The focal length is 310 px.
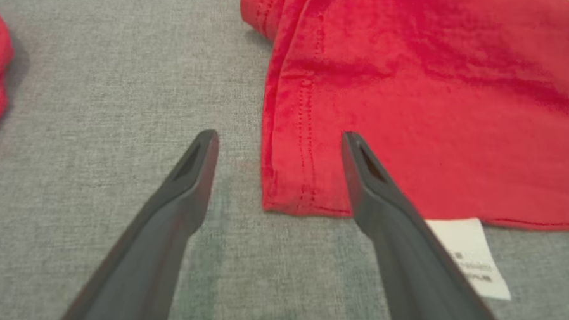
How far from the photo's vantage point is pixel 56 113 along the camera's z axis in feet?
0.445

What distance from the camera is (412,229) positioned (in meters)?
0.073

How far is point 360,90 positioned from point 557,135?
0.098 metres

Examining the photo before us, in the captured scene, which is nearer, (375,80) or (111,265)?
(111,265)

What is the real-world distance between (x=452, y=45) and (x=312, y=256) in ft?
0.412

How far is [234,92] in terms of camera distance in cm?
15.0

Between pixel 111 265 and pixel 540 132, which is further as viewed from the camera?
pixel 540 132

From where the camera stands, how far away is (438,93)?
158mm

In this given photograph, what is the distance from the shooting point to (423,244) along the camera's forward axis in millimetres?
69

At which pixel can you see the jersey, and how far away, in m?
(434, 83), 0.160 m

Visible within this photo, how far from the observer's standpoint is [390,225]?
2.96 inches

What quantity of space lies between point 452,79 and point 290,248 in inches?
4.73

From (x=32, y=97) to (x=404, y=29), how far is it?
0.189 metres

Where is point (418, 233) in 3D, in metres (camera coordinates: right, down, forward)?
(0.029, 0.016, 0.072)

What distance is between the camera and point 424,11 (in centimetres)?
15.4

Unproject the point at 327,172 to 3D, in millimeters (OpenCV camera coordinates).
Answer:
(18, 5, 130)

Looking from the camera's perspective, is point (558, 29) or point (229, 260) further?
point (558, 29)

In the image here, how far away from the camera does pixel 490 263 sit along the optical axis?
0.407ft
